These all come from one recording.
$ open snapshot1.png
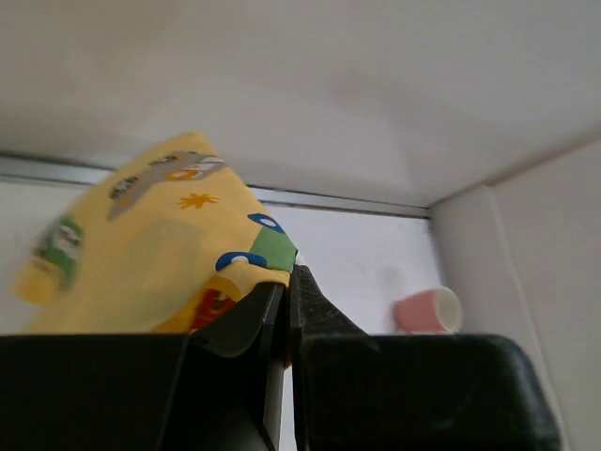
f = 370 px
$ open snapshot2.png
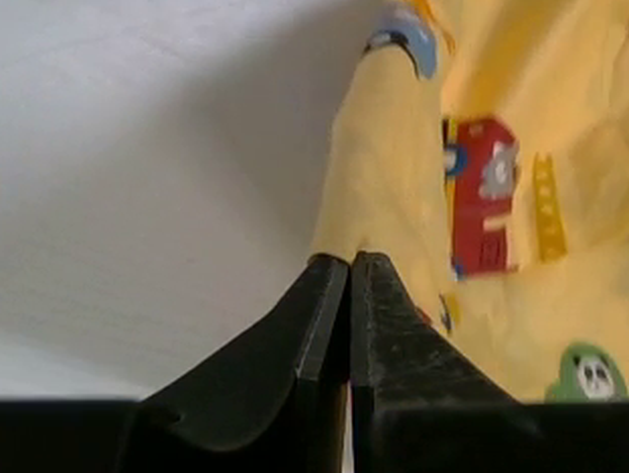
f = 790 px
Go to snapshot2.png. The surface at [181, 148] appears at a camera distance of 31.3 cm.
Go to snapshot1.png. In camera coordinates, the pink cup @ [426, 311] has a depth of 66.7 cm.
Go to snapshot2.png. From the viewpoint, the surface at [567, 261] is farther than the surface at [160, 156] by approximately 9.1 cm.
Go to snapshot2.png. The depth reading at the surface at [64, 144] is 29.3 cm.
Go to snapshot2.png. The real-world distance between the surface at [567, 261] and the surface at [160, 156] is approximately 21.4 cm.
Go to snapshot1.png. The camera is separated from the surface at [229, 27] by 29.2 cm.
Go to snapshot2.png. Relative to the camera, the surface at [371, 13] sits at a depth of 34.7 cm.
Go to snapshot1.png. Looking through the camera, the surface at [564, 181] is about 73.2 cm away.
